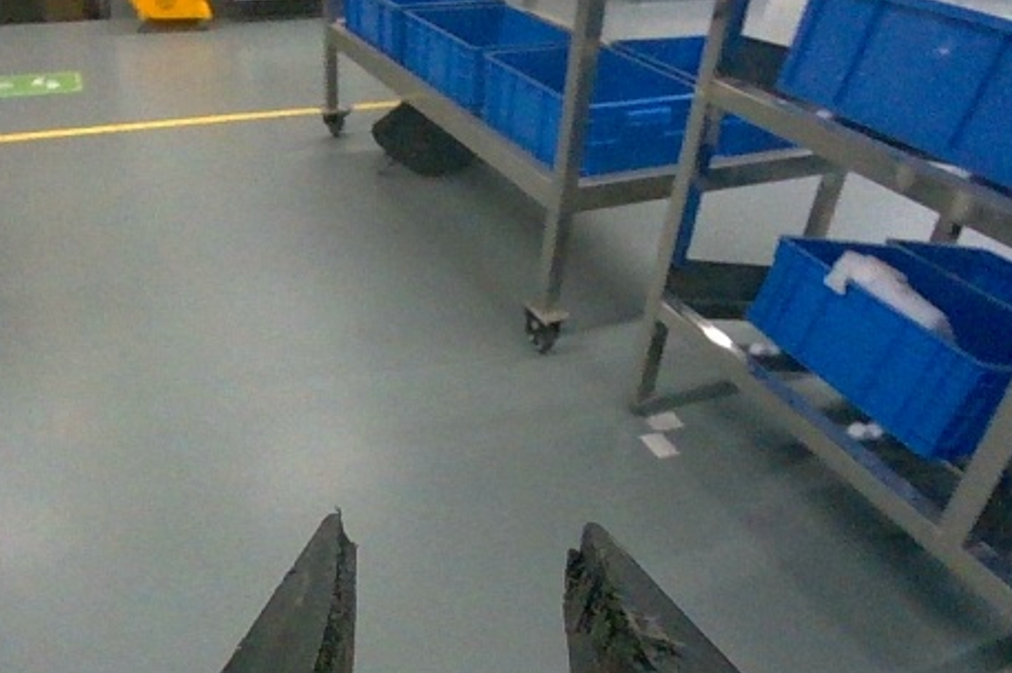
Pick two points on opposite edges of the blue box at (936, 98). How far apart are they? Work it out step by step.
Physical size: about 17.7 cm
Edge pixels: (923, 151), (959, 7)
Apparent size = sqrt((959 - 923)^2 + (151 - 7)^2) = 148 px
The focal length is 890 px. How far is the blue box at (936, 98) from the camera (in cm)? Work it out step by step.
Depth = focal length * physical size / apparent size = 890 * 17.7 / 148 = 106.4 cm
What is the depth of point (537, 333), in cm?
198.2
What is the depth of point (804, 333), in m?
1.485
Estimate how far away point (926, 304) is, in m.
1.317
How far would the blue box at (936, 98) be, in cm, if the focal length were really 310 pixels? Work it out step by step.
Depth = focal length * physical size / apparent size = 310 * 17.7 / 148 = 37.1 cm
